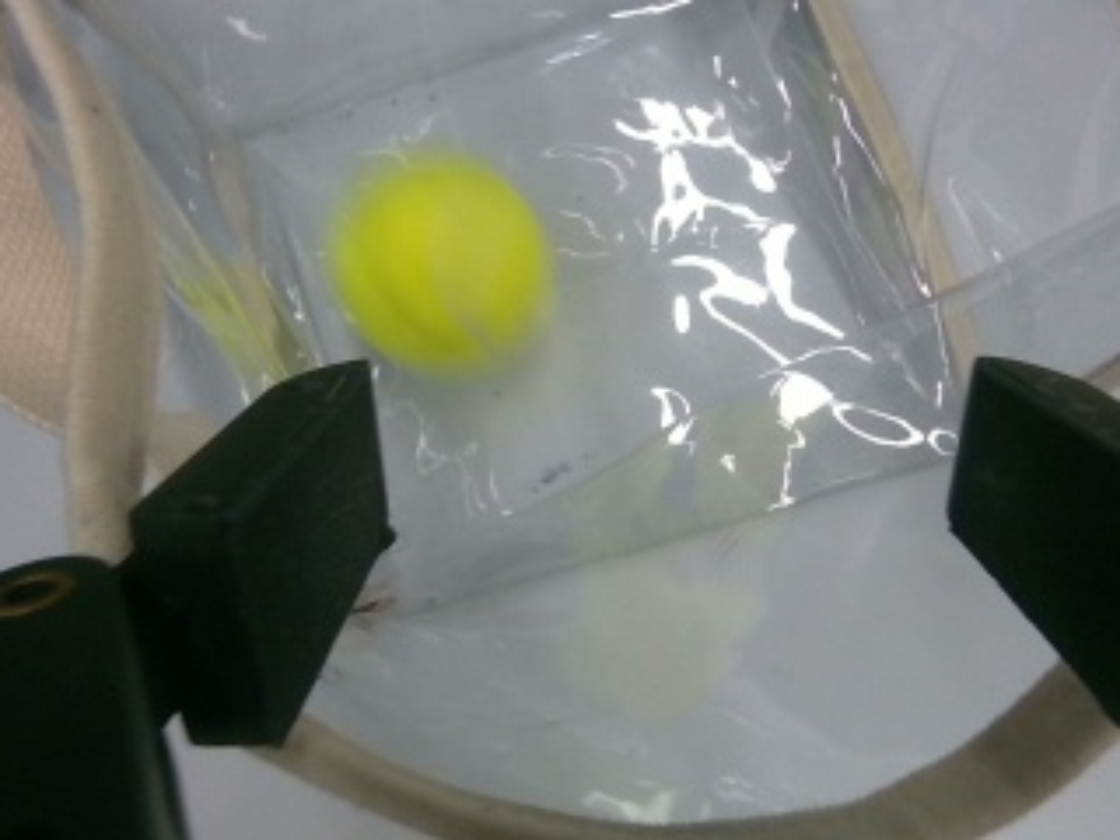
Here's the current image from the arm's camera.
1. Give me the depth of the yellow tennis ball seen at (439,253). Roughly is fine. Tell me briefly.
From the lens, the yellow tennis ball seen at (439,253) is about 27 centimeters away.
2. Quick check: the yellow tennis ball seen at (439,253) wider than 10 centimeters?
No.
